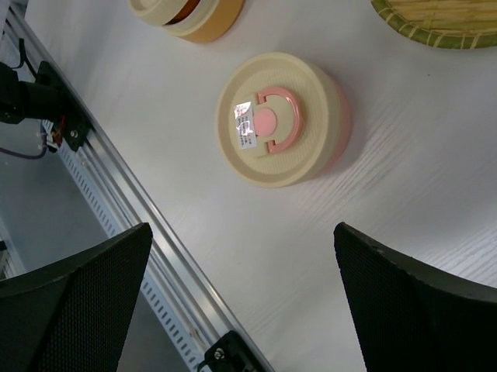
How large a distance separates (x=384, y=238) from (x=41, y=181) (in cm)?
68.5

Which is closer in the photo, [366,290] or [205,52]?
[366,290]

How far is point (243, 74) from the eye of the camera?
0.270 m

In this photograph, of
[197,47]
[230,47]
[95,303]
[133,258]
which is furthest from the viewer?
[197,47]

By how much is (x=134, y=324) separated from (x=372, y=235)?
0.417 meters

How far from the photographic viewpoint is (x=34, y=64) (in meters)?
0.619

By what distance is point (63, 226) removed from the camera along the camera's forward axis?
61.0cm

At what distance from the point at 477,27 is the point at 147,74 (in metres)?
0.382

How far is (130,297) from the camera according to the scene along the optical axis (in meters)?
0.124

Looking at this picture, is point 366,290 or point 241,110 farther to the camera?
point 241,110

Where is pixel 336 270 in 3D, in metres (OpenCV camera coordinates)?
(0.088, 0.082, 0.306)

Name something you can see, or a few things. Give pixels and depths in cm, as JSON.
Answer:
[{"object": "aluminium rail", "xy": [155, 255], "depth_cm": 45.7}]

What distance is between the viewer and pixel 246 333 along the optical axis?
37.8 centimetres

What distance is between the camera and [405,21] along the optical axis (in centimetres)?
23.4

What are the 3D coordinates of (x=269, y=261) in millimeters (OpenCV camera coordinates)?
(24, 83, 349)

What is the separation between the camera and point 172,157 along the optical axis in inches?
16.57

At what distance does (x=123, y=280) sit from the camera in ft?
0.382

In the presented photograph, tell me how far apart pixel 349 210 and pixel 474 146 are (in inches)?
4.40
